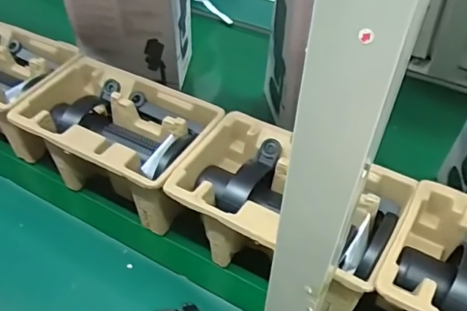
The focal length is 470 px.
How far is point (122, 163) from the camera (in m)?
0.54
